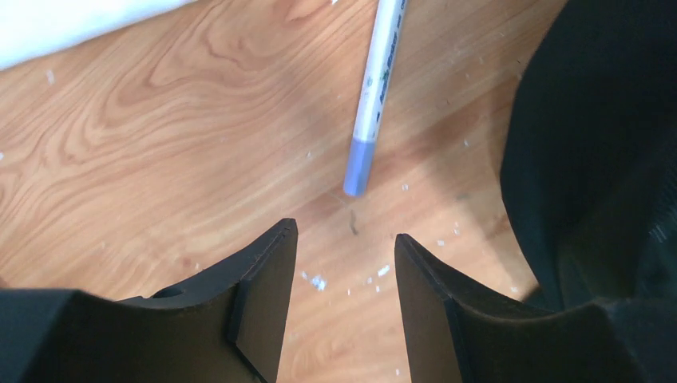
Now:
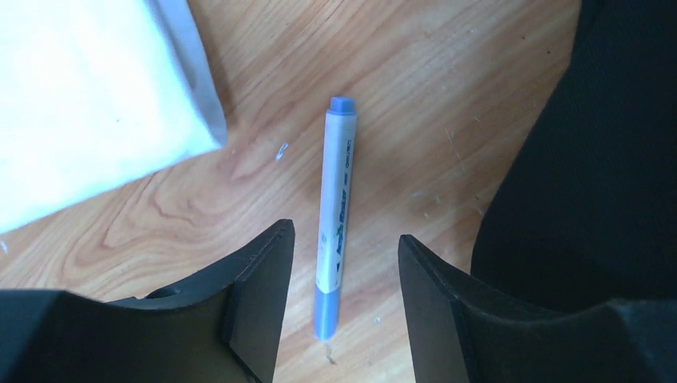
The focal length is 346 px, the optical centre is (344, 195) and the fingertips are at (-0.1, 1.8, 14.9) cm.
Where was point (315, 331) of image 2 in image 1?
[346, 187]
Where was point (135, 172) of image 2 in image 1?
out of view
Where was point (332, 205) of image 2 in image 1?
[382, 46]
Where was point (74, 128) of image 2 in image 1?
out of view
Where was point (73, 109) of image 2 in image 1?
out of view
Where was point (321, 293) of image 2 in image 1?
[357, 142]
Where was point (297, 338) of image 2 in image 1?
[324, 202]
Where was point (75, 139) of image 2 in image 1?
out of view
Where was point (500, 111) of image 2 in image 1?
out of view
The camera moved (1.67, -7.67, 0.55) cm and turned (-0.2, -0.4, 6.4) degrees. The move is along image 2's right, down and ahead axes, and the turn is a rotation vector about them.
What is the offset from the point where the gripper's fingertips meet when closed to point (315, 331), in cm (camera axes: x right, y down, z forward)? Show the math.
In image 1: (346, 187)
Lens distortion: small
Without the rotation = (346, 187) rotated by (0.2, 0.4, -6.4) degrees = (347, 185)
Shift in y = 185 - 331 = -146 px
Pixels from centre = 185 - 195 = -10 px
Depth = (focal length × move down - pixels from centre × move ahead) / shift = (346 × (-7.67) - (-10) × 0.55) / (-146) = (-2653.82 - (-5.5)) / (-146) = -2648.32 / (-146) = 18.1 cm
Right of the camera = (x - centre x) × depth / focal length = (315 - 344) × 18.1 / 346 = -1.5 cm
Down from the camera = (y - centre y) × depth / focal length = (331 - 195) × 18.1 / 346 = 7.1 cm
From the fingertips = (right, down, depth) - fingertips = (-1.5, 7.1, 18.1) - (-0.1, 1.8, 14.9) = (-1.4, 5.3, 3.2) cm
Is that point where the fingertips would close? no
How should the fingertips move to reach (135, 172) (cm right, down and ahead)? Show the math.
In image 1: out of view, so can't triangulate
Estimated depth ≈ 14.4 cm
Right of the camera = (x - centre x) × depth / focal length = (135 - 344) × 14.4 / 346 = -8.7 cm
Down from the camera = (y - centre y) × depth / focal length = (172 - 195) × 14.4 / 346 = -1.0 cm
From the fingertips = (right, down, depth) - fingertips = (-8.7, -1.0, 14.4) - (-0.1, 1.8, 14.9) = (-8.6, -2.8, -0.5) cm
Is that point where the fingertips would close? no
